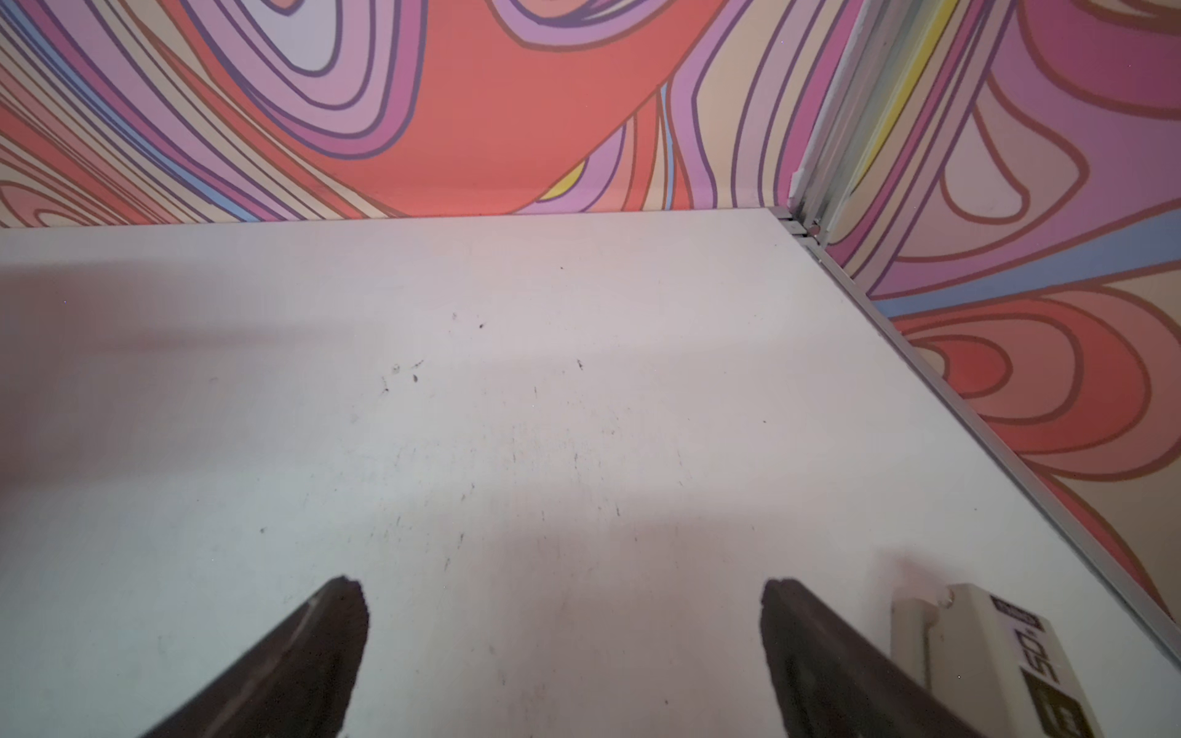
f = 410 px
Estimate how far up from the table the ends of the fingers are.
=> 7.6 centimetres
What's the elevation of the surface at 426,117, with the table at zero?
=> 6.3 centimetres
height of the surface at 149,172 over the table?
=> 2.5 centimetres
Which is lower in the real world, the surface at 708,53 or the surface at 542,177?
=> the surface at 542,177
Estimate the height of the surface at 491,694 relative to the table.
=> 0.0 centimetres
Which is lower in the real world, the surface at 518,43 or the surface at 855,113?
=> the surface at 855,113
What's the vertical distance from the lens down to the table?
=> 17.9 centimetres
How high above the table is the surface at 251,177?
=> 2.0 centimetres
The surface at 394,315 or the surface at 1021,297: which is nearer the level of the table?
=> the surface at 394,315
